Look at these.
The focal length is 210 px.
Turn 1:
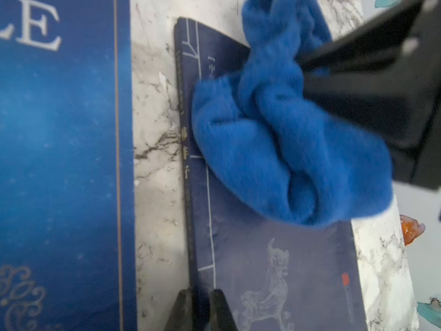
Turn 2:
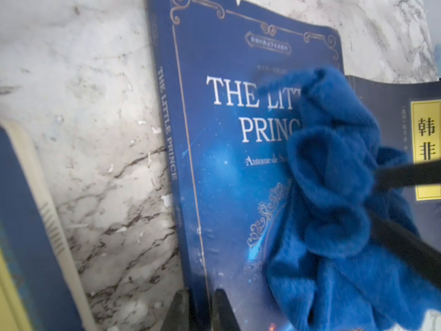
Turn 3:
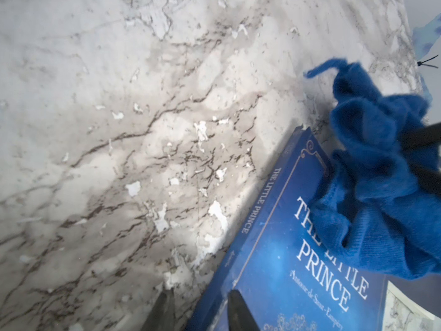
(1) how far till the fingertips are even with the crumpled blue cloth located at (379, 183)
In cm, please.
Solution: 4.6 centimetres
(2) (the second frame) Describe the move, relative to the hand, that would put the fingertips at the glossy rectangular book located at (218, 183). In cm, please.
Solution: 1.1 centimetres right; 4.0 centimetres up; 2.8 centimetres forward
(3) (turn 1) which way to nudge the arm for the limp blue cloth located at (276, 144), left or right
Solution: right
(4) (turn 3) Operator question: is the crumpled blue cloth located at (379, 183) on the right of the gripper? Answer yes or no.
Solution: yes
